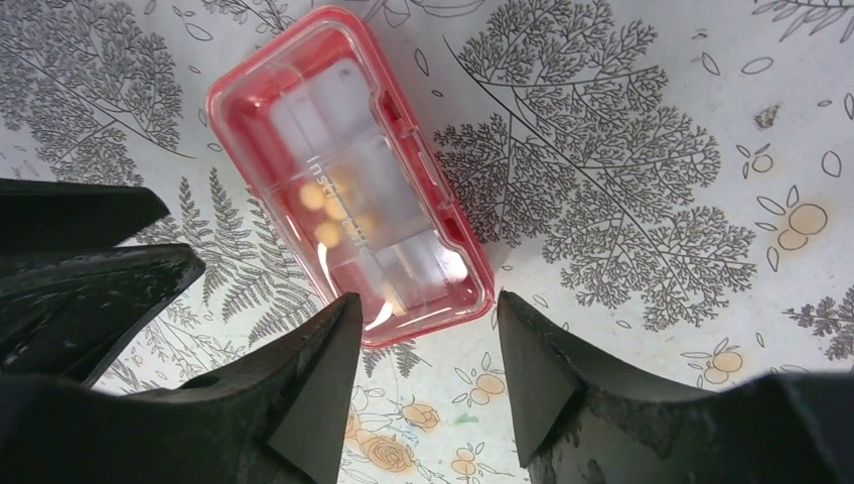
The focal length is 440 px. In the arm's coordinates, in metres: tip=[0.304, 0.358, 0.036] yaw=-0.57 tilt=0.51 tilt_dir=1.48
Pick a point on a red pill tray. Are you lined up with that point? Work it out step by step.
Red pill tray: pixel (315, 126)
Where the gripper would land: (445, 268)
Offset right in the picture ≈ -0.048 m
Offset up in the picture ≈ 0.053 m
Picture right, in the arm's axes = (cos(yaw), sin(yaw)) = (cos(-0.57), sin(-0.57)) = (0.842, -0.540)
Picture up, in the arm's axes = (-sin(yaw), cos(yaw)) = (0.540, 0.842)
Move = offset right · picture right + offset up · picture up = -0.048 · (0.842, -0.540) + 0.053 · (0.540, 0.842) = (-0.012, 0.071) m
New position = tip + move = (0.304, 0.358) + (-0.012, 0.071) = (0.292, 0.429) m
Length of the move = √((-0.012)² + 0.071²) = 0.072 m
Lined up (within 0.02 m)? 0.072 ≥ 0.02, so no
